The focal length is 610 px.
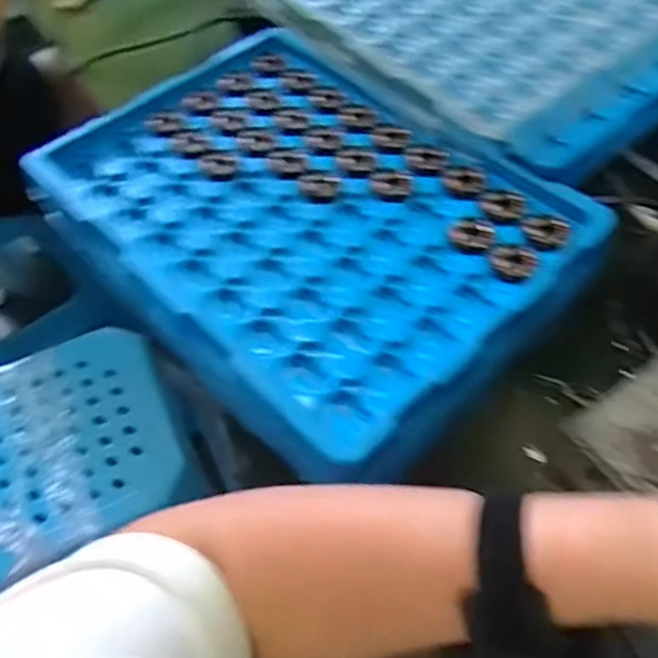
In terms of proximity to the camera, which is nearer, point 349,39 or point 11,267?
point 349,39

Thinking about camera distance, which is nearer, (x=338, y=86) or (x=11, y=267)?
(x=338, y=86)

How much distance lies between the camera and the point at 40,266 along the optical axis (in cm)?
146.6

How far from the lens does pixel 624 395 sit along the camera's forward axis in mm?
371

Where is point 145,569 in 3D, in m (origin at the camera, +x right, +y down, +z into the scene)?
(-0.080, 0.105, 0.264)

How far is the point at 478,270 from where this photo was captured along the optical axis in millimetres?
420

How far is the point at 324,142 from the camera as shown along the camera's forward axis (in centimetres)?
50.4

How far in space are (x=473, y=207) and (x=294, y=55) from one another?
0.241 metres

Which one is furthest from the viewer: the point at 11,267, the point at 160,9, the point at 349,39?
the point at 11,267

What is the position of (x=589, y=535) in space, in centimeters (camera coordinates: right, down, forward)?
(10.3, 8.2, 24.0)

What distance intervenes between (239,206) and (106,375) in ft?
1.462

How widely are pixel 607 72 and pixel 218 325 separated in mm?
349

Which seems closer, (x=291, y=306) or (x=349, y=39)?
(x=291, y=306)

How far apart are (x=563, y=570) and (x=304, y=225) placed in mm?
299

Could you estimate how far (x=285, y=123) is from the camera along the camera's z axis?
0.519m

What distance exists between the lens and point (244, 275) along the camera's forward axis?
43.1 centimetres

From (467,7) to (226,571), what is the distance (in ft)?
1.672

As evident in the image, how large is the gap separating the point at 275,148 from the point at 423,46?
15.5 cm

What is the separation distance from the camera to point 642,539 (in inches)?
9.20

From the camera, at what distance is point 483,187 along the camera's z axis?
464 millimetres

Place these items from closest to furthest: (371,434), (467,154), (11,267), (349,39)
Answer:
(371,434) < (467,154) < (349,39) < (11,267)

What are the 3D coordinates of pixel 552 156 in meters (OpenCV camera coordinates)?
(0.166, -0.128, 0.453)

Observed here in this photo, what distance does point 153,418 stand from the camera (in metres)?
0.776
